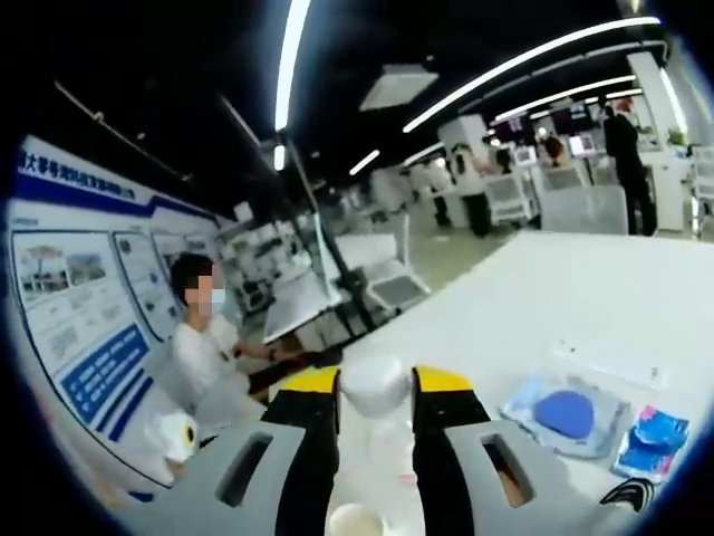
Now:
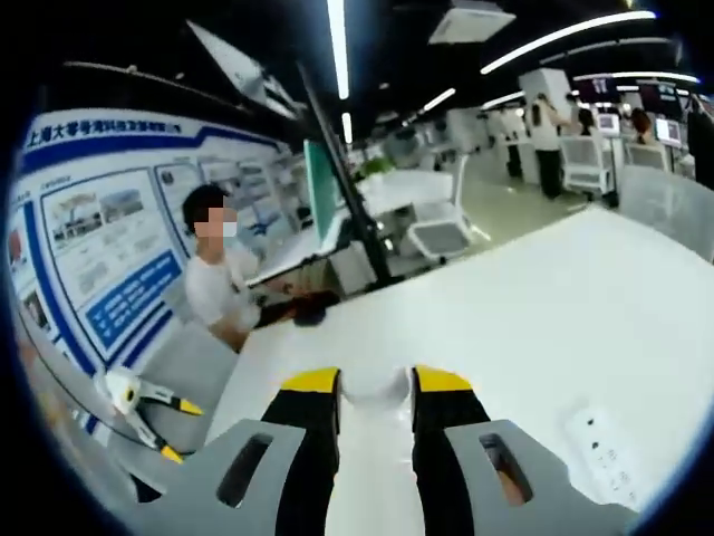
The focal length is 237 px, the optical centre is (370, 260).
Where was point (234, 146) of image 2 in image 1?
[180, 219]
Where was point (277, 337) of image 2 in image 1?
hidden
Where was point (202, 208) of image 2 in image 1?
[192, 275]
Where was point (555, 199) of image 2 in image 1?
[485, 237]
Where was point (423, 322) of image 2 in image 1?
[425, 336]
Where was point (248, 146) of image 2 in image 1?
[192, 220]
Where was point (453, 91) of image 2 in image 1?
[377, 152]
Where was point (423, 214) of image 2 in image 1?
[372, 276]
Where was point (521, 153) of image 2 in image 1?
[448, 202]
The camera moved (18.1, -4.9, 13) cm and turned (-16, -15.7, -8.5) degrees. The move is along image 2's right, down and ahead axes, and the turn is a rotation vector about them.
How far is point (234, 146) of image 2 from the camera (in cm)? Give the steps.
Same point in image 1: (180, 219)
Lens distortion: too large to triangulate
Estimated depth ≈ 295.6 cm
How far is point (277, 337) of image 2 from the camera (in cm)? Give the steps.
Same point in image 1: hidden, so can't triangulate
Estimated depth ≈ 54.0 cm
